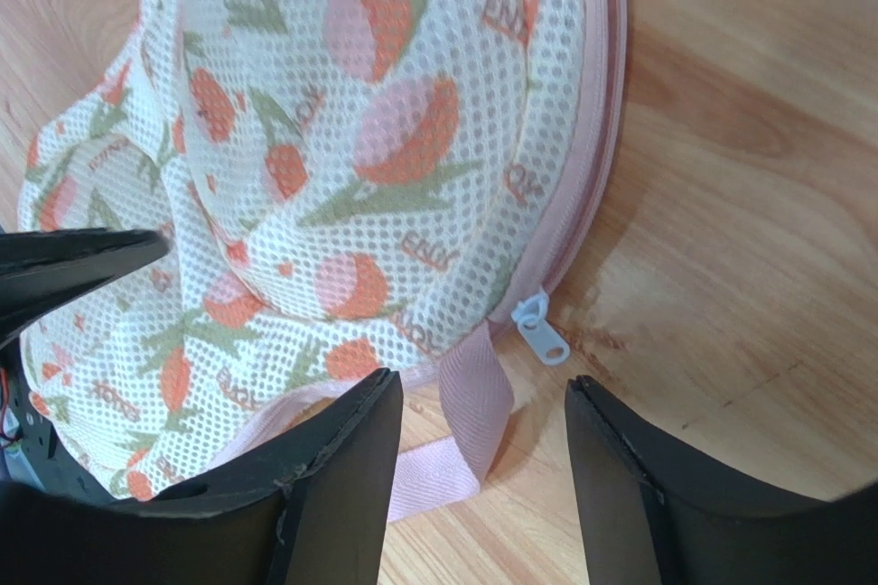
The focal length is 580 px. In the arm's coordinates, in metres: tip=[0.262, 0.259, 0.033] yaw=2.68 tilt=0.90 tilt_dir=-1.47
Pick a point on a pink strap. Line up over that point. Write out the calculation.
Pink strap: at (440, 470)
Spot straight below the gripper: (501, 381)
Offset right in the image: about -0.031 m
Offset up in the image: about -0.037 m
Image right, in the arm's axes = (cos(yaw), sin(yaw)) = (cos(2.68), sin(2.68)) = (-0.895, 0.445)
Image up, in the arm's axes = (-sin(yaw), cos(yaw)) = (-0.445, -0.895)
Move = offset right * image right + offset up * image up = -0.031 * (-0.895, 0.445) + (-0.037) * (-0.445, -0.895) = (0.044, 0.019) m
Target = tip + move = (0.262, 0.259) + (0.044, 0.019) = (0.306, 0.278) m
Distance to move = sqrt(0.044^2 + 0.019^2) = 0.048 m
Lined up before moving (within 0.02 m)? 0.048 >= 0.02, so no
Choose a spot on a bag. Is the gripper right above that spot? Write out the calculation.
Bag: at (356, 145)
Spot straight below the gripper: (501, 381)
Offset right in the image: about -0.023 m
Offset up in the image: about 0.060 m
Image right, in the arm's axes = (cos(yaw), sin(yaw)) = (cos(2.68), sin(2.68)) = (-0.895, 0.445)
Image up, in the arm's axes = (-sin(yaw), cos(yaw)) = (-0.445, -0.895)
Move = offset right * image right + offset up * image up = -0.023 * (-0.895, 0.445) + 0.060 * (-0.445, -0.895) = (-0.006, -0.064) m
Target = tip + move = (0.262, 0.259) + (-0.006, -0.064) = (0.256, 0.195) m
Distance to move = sqrt((-0.006)^2 + (-0.064)^2) = 0.064 m
Lined up (within 0.02 m)? 0.064 >= 0.02, so no
